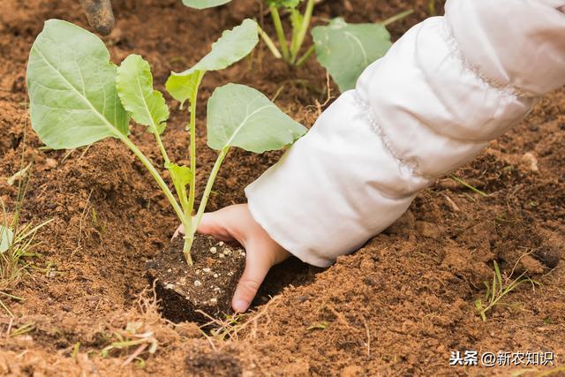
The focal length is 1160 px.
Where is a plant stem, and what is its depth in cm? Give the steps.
Pixel: (192, 171)
Opposite edges: (189, 265), (201, 71)
Span in pixels = √((201 − 189)² + (265 − 71)²) = 194 px
True span ≈ 12.7 cm
Depth = focal length × true span / span in pixels = 1160 × 12.7 / 194 = 75.9 cm
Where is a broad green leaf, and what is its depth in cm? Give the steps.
Pixel: (72, 88)
Opposite edges: (55, 19), (87, 144)
Span in pixels = √((87 − 55)² + (144 − 19)²) = 129 px
True span ≈ 8.2 cm
Depth = focal length × true span / span in pixels = 1160 × 8.2 / 129 = 73.7 cm
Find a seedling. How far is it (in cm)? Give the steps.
Pixel: (131, 92)
Opposite edges: (27, 76), (292, 142)
Span in pixels = √((292 − 27)² + (142 − 76)²) = 273 px
True span ≈ 17.4 cm
Depth = focal length × true span / span in pixels = 1160 × 17.4 / 273 = 73.9 cm
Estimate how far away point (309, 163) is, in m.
0.750
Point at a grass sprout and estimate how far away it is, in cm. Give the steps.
Pixel: (499, 291)
Opposite edges: (477, 309), (526, 271)
Span in pixels = √((526 − 477)² + (309 − 271)²) = 62 px
True span ≈ 4.0 cm
Depth = focal length × true span / span in pixels = 1160 × 4.0 / 62 = 74.8 cm
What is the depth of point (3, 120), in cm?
83.7
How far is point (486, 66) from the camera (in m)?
0.703
